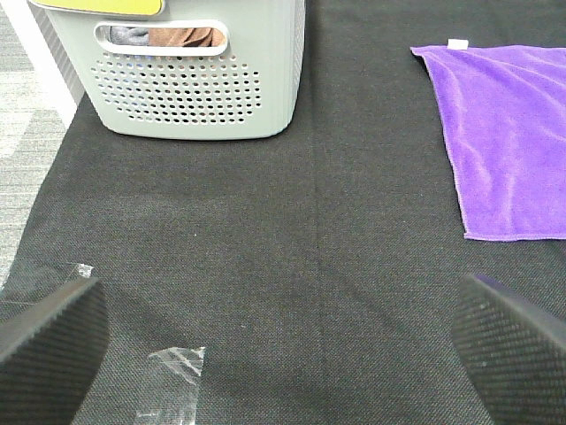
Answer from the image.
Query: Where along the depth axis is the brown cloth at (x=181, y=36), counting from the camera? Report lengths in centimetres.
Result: ~39.0 centimetres
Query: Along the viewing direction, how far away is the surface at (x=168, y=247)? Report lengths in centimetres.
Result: ~41.8 centimetres
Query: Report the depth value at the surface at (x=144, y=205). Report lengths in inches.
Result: ~17.7 inches
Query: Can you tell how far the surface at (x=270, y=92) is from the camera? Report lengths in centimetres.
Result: ~44.9 centimetres
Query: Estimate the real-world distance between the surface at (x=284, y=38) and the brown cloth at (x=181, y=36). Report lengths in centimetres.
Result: ~9.2 centimetres
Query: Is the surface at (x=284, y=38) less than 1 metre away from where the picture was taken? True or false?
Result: true
